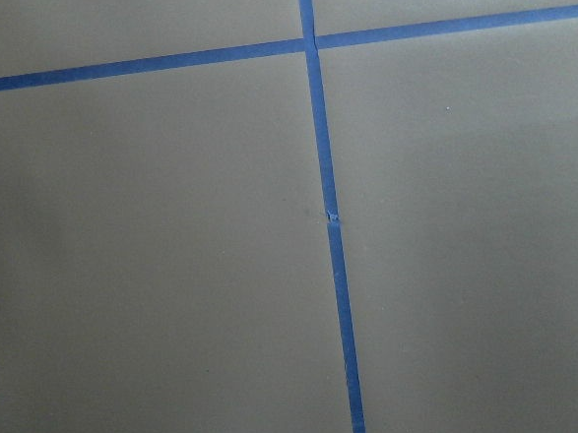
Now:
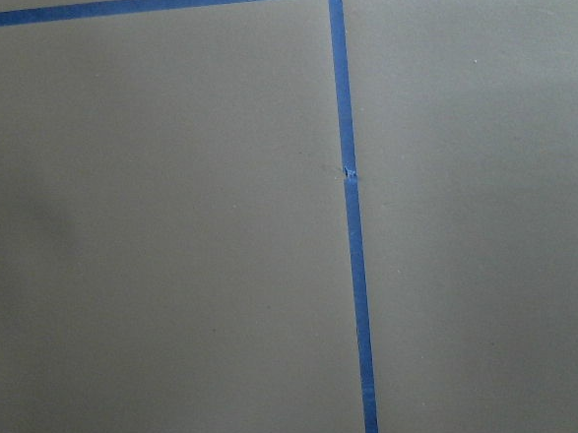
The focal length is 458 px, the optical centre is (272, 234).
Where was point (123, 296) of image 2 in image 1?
[121, 340]
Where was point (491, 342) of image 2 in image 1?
[475, 374]
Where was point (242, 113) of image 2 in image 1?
[229, 164]
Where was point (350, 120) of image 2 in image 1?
[330, 167]
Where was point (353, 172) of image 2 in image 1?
[336, 216]
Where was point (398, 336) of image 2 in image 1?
[384, 370]
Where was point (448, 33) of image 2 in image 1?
[420, 83]
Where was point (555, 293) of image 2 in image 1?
[534, 325]
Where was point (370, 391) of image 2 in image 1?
[360, 424]
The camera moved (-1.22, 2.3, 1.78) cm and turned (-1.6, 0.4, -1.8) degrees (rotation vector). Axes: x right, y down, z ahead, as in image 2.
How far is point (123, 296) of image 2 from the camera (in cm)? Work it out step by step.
Same point in image 1: (121, 340)
Lens distortion: small
Corrected for the turn = (121, 340) rotated by (1.6, -0.4, 1.8) degrees = (115, 322)
Parallax in y = 322 - 296 = 26 px
Pixels from centre = 322 - 234 = 88 px
Depth = (focal length * move down - pixels from centre * move ahead) / parallax = (458 * 2.3 - 88 * 1.78) / 26 = (1053.4 - 156.64) / 26 = 896.76 / 26 = 34.5 cm
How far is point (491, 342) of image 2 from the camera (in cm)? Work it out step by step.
Same point in image 1: (475, 374)
Lens distortion: small
Corrected for the turn = (475, 374) rotated by (1.6, -0.4, 1.8) degrees = (465, 366)
Parallax in x = 465 - 491 = -26 px
Pixels from centre = 465 - 272 = 193 px
Depth = (focal length * move right - pixels from centre * move ahead) / parallax = (458 * (-1.22) - 193 * 1.78) / (-26) = (-558.76 - 343.54) / (-26) = -902.3 / (-26) = 34.7 cm
